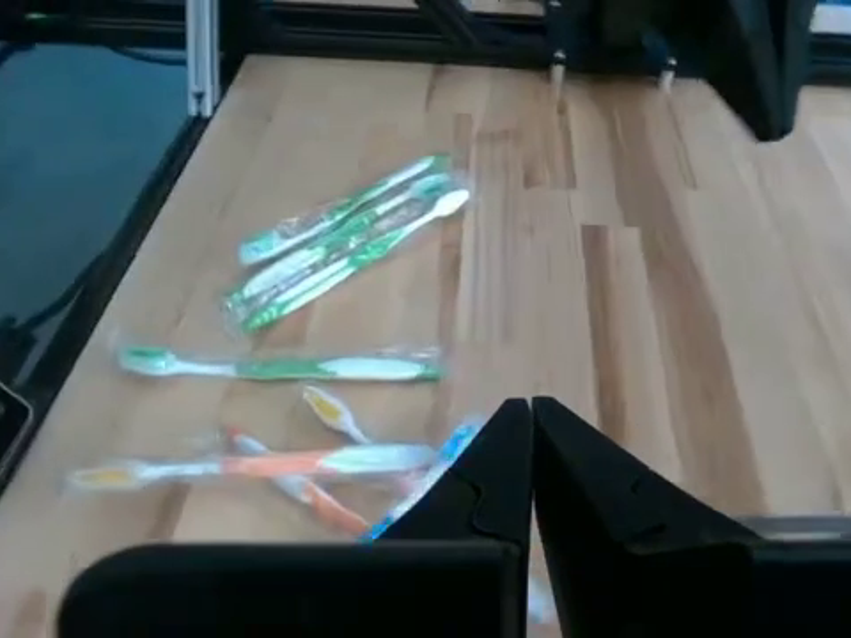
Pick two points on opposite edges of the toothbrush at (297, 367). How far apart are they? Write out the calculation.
Actual size ≈ 19.0 cm
Edges: (119, 360), (441, 373)
Size in the image = √((441 - 119)² + (373 - 360)²) = 322 px
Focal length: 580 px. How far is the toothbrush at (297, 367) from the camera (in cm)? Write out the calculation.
Distance from the camera = focal length · actual size / size in the image = 580 · 19.0 / 322 = 34.2 cm
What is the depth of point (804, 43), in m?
0.209
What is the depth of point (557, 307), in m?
0.386
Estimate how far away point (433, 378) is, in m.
0.347
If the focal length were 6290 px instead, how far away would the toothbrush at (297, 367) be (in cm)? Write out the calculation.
Distance from the camera = focal length · actual size / size in the image = 6290 · 19.0 / 322 = 371.1 cm
